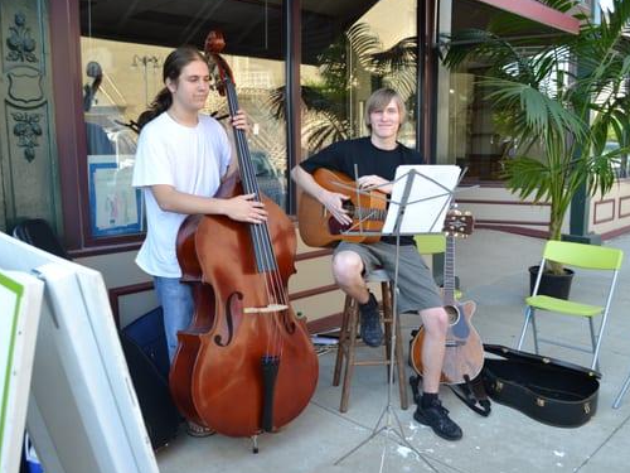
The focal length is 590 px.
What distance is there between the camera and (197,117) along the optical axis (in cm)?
253

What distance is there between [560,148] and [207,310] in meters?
3.24

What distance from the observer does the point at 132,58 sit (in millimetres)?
3669

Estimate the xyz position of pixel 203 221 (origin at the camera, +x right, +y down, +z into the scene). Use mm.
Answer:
(-420, -57, 2239)

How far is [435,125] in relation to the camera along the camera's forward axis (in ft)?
15.5

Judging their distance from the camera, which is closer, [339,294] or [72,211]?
[72,211]

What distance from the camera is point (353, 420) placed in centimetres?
282

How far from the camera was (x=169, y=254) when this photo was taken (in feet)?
8.03

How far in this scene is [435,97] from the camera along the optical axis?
4.69m

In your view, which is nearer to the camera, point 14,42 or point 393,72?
point 14,42

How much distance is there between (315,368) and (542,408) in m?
1.13

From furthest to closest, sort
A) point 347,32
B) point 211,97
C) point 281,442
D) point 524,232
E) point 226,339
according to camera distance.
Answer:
point 524,232 > point 347,32 > point 211,97 > point 281,442 > point 226,339

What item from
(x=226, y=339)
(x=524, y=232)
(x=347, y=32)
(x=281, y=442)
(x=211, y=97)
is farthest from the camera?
(x=524, y=232)

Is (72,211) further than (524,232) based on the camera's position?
No

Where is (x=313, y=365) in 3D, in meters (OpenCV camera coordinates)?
(-0.01, 0.53, 2.45)

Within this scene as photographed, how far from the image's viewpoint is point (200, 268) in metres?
2.20

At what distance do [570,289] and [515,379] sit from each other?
2158mm

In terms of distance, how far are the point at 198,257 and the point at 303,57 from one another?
233 cm

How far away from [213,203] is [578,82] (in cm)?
335

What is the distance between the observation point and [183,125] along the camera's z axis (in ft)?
8.07

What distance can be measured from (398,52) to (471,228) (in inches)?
97.5

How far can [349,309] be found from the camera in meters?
3.04

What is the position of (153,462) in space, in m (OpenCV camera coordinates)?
(-0.25, 0.35, 0.92)
